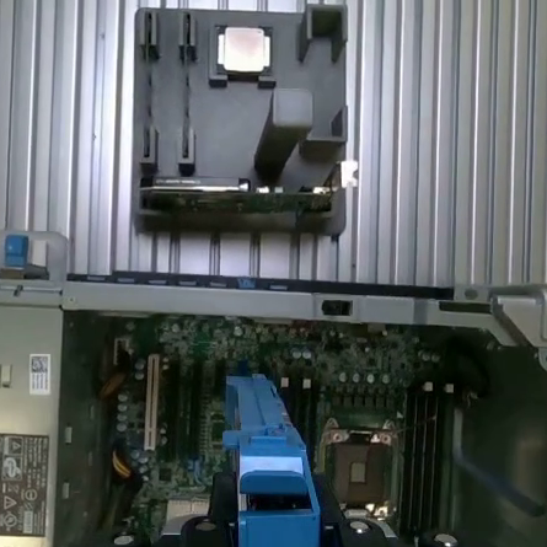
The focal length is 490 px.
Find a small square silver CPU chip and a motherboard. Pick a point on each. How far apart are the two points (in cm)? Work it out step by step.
Small square silver CPU chip: pixel (245, 46), depth ≈ 45.2 cm
Motherboard: pixel (348, 381), depth ≈ 46.1 cm
Offset in the image plane ≈ 33.2 cm
Depth offset = 46.1 − 45.2 = 0.9 cm
Distance = √(offset in the image plane² + depth offset²) = √(33.2² + 0.9²) = 33.2 cm
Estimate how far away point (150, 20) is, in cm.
44.2
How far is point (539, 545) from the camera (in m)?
0.343
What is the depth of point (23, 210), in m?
0.461
